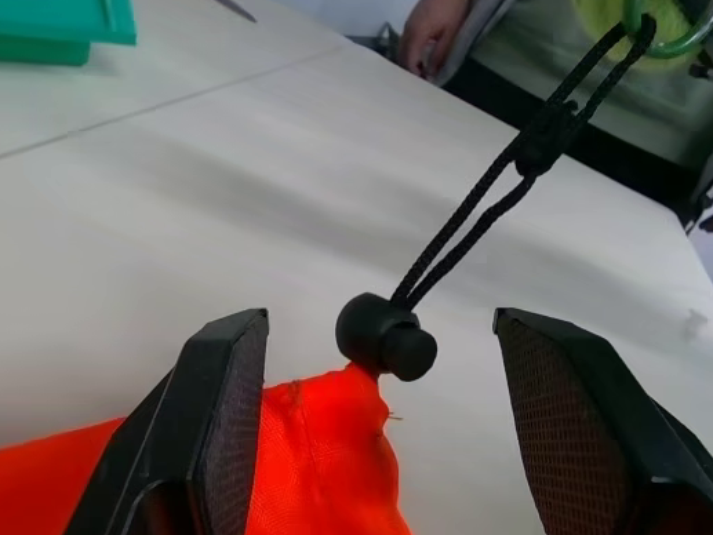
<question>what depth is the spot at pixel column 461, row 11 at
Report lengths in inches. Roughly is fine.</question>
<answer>About 32 in from the camera.</answer>
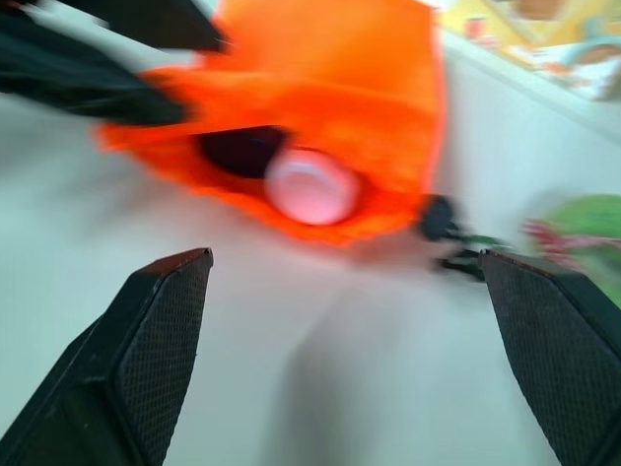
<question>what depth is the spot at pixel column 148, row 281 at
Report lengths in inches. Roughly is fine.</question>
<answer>About 3 in from the camera.</answer>
